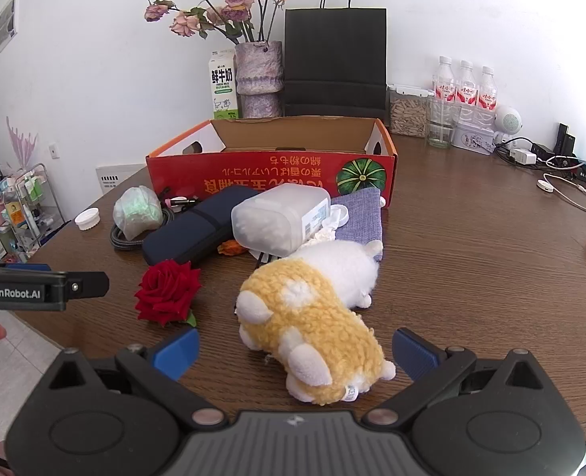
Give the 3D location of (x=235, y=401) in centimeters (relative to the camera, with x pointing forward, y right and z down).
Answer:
(17.2, -3.8, 10.7)

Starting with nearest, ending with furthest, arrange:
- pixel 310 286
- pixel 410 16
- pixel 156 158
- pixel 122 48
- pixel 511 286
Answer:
pixel 310 286, pixel 511 286, pixel 156 158, pixel 410 16, pixel 122 48

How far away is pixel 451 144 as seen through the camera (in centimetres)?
63.1

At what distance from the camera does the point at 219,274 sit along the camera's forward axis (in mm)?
278

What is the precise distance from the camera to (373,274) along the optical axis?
222 millimetres

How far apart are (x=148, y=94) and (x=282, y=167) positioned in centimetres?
89.5

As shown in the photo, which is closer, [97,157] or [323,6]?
[323,6]

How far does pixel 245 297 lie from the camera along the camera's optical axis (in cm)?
17.4

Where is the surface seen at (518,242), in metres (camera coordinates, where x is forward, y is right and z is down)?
(0.299, 0.286, 0.001)

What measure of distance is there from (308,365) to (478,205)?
0.377 m

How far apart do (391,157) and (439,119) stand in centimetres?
40.6

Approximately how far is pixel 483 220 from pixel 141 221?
1.425 feet

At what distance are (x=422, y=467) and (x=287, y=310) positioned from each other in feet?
0.426

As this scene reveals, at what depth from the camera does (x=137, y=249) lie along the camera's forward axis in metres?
0.318

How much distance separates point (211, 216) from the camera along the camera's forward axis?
0.300 m

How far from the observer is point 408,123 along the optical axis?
670 millimetres

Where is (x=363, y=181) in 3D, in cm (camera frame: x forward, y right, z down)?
(35.2, 8.5, -7.0)

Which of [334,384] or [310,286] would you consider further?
[310,286]

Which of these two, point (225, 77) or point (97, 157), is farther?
point (97, 157)

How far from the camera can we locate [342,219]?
12.67 inches

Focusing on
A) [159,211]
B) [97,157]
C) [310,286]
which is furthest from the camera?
[97,157]

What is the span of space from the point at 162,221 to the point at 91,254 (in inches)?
4.31

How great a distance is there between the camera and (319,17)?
587mm
